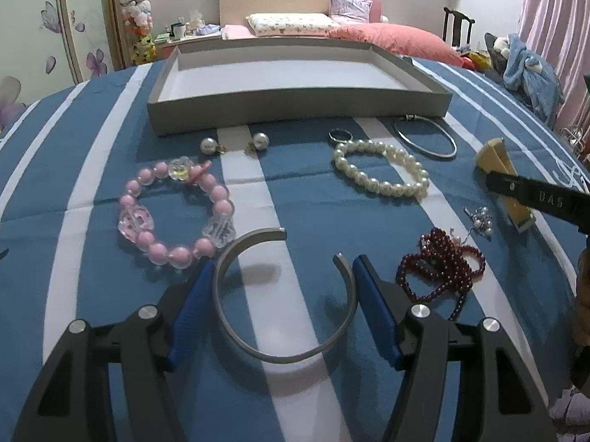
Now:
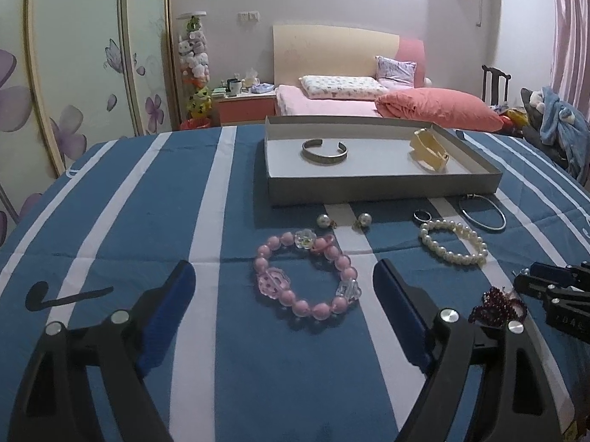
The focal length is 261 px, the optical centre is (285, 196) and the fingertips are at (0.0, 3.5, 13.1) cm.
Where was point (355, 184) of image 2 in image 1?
[256, 100]
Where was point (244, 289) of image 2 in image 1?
[110, 233]
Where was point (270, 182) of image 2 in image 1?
[153, 107]
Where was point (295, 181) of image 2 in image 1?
[181, 102]
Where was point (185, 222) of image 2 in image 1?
[73, 167]
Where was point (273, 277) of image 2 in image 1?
[135, 217]
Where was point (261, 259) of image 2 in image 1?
[126, 197]
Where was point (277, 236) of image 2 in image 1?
[149, 168]
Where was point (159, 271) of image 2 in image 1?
[42, 223]
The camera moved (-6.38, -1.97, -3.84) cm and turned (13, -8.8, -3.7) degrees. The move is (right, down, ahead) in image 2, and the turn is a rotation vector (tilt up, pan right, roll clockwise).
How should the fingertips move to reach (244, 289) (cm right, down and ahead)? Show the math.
In image 1: (110, 233)
Lens distortion: too large to triangulate
Depth by eye ≈ 18.6 cm
Right of the camera ≈ -3.0 cm
Down from the camera ≈ 7.0 cm
From the fingertips = (right, down, depth) - fingertips = (-3.0, 7.0, 18.6) - (0.0, 3.5, 13.1) = (-3.0, 3.5, 5.5) cm
Is that point where the fingertips would close? no
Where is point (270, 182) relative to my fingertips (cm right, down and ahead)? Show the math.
In image 1: (153, 107)
Lens distortion: too large to triangulate
Depth by eye ≈ 25.3 cm
Right of the camera = (x - centre x) × depth / focal length = (270 - 285) × 25.3 / 261 = -1.5 cm
Down from the camera = (y - centre y) × depth / focal length = (182 - 196) × 25.3 / 261 = -1.4 cm
From the fingertips = (right, down, depth) - fingertips = (-1.5, -1.4, 25.3) - (0.0, 3.5, 13.1) = (-1.5, -4.9, 12.2) cm
Is that point where the fingertips would close? no
